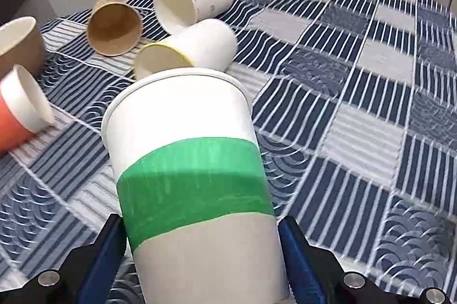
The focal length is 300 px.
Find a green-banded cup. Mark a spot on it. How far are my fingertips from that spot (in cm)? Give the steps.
Where the fingertips would meet: at (199, 223), depth ~ 13.1 cm
Green-banded cup: at (196, 189), depth ~ 9.7 cm
Forward = object depth - fingertip depth = 9.7 - 13.1 = -3.4 cm
Right of the fingertips ~ -0.1 cm
Down from the fingertips ~ -2.1 cm
Total distance = sqrt(forward**2 + right**2 + down**2) = sqrt((-3.4)**2 + (-0.1)**2 + (-2.1)**2) = 4.0 cm
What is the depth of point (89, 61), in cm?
36.0
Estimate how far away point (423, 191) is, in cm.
20.3
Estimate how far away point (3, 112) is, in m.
0.237
